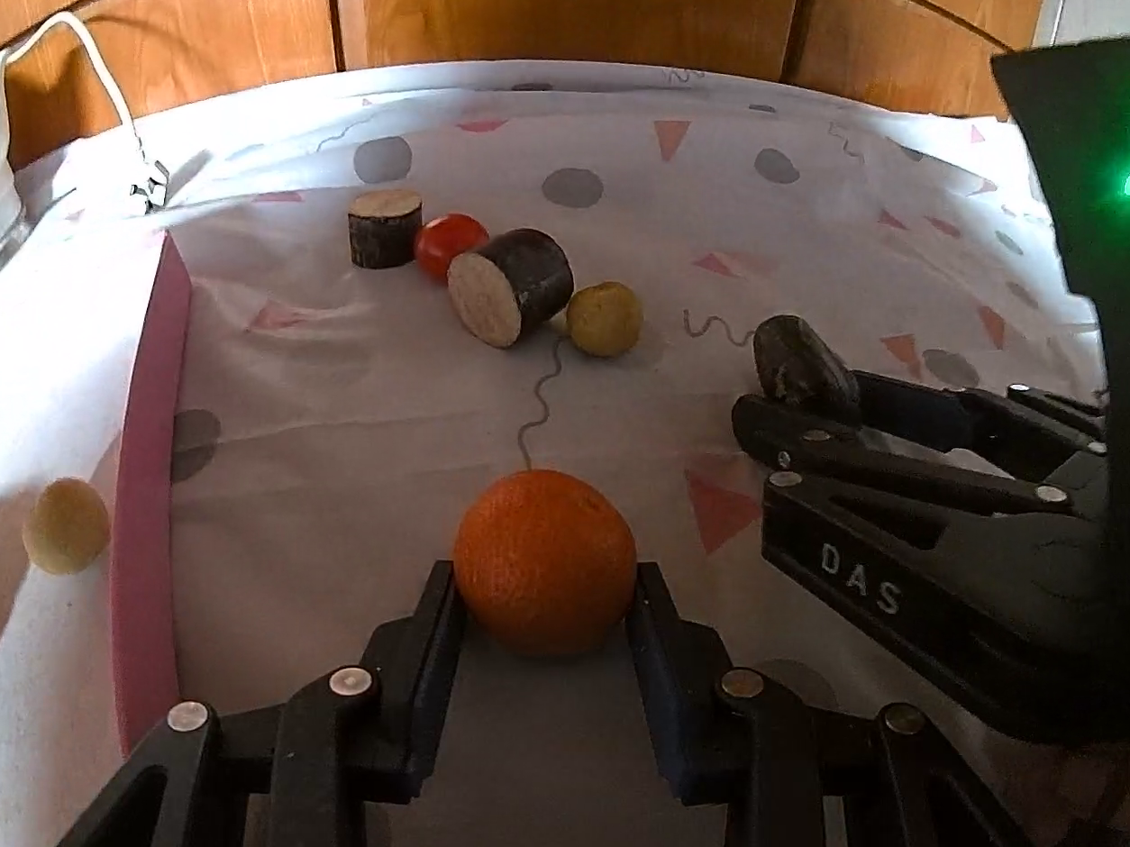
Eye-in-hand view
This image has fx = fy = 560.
- deeper object, the yellow-green round fruit vs the pink-rimmed tray: the yellow-green round fruit
- width across the yellow-green round fruit: 1.1 in
